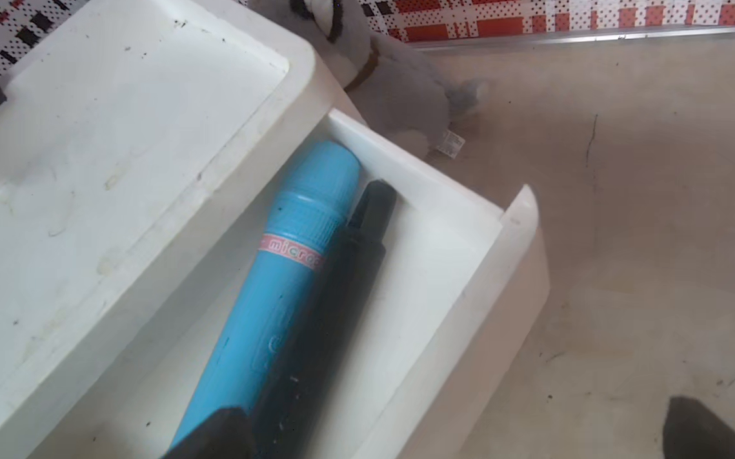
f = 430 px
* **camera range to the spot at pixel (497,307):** 17.2 cm
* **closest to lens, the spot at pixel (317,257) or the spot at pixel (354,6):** the spot at pixel (317,257)
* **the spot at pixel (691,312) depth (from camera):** 30.6 cm
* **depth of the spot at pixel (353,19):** 38.1 cm
